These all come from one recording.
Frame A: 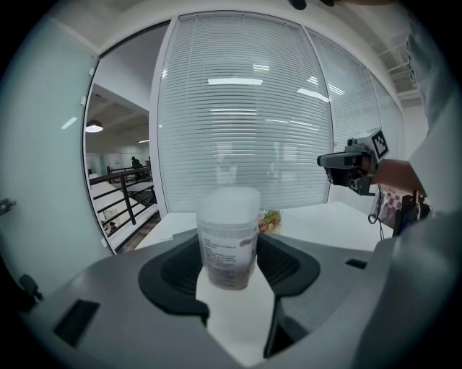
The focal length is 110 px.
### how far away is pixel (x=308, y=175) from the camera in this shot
about 24.3 inches

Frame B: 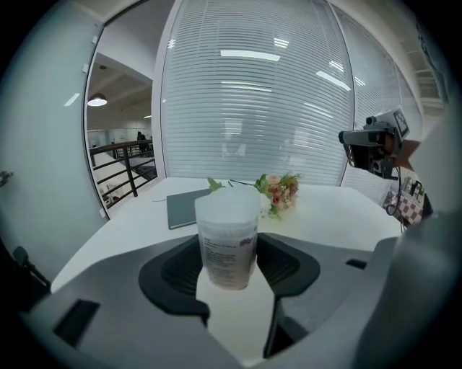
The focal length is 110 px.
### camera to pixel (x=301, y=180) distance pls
about 22.1 inches

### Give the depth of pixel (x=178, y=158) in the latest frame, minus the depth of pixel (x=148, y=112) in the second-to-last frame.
-47.2 inches

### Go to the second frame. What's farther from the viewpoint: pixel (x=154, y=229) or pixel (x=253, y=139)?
pixel (x=253, y=139)

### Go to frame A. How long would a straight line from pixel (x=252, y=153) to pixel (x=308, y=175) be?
about 15.7 inches

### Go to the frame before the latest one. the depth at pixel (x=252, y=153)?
about 22.4 inches

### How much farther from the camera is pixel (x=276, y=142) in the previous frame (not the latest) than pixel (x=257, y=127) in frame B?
3.9 inches

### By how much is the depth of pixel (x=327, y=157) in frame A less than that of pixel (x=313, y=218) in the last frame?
4.1 inches

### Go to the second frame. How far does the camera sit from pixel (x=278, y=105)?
about 16.8 inches

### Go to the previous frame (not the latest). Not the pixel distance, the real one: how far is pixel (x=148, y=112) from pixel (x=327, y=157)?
about 111.6 inches

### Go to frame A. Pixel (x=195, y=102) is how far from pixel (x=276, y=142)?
about 19.5 inches

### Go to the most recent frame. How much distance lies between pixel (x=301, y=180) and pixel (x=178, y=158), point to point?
about 26.8 inches

